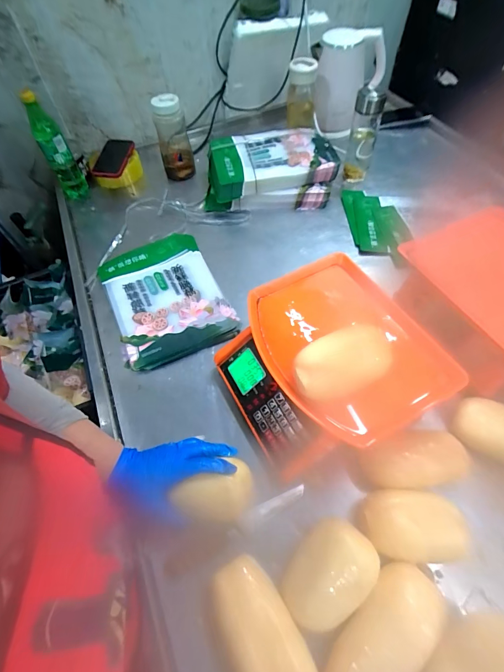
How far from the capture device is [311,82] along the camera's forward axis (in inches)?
32.84

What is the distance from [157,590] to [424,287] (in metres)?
0.58

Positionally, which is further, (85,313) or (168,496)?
(85,313)

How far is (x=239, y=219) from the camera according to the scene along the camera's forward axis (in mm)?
834

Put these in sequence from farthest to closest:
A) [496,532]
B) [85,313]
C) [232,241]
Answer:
[232,241]
[85,313]
[496,532]

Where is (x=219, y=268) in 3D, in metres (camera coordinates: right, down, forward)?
(-0.078, -0.158, 0.789)

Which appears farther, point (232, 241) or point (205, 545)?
point (232, 241)

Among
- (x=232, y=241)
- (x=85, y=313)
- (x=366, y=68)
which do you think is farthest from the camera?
(x=366, y=68)

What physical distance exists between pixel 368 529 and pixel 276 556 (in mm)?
135

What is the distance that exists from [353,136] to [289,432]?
0.74m

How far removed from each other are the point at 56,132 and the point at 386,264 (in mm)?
785

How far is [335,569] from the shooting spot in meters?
0.38

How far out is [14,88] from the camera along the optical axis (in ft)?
2.49

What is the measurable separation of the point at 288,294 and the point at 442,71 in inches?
38.27

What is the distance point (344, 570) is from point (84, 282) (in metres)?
0.68

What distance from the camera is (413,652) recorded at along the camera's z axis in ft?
1.14

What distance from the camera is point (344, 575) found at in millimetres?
373

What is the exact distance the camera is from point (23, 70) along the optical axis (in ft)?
2.43

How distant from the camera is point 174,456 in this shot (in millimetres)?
465

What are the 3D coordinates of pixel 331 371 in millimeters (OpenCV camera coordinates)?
(100, 44, 423)

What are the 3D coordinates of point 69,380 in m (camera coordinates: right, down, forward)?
(-0.351, 0.086, 0.643)

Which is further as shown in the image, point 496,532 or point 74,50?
point 74,50

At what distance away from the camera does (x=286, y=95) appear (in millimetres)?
974
